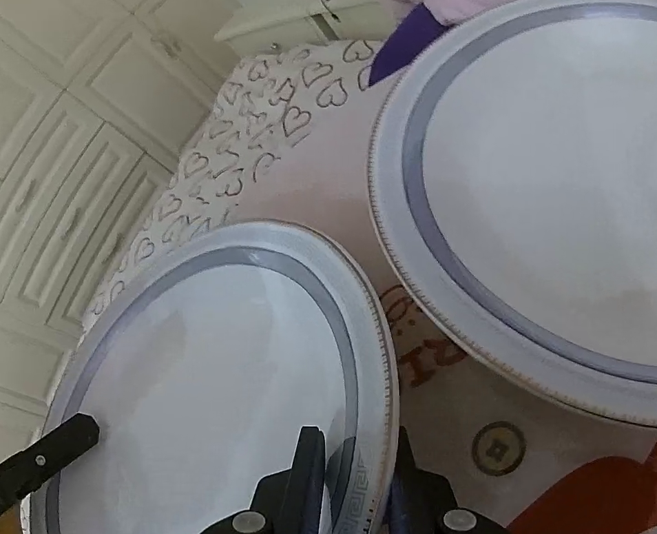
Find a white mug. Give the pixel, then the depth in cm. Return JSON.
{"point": null, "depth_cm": null}

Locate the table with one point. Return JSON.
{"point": [483, 400]}

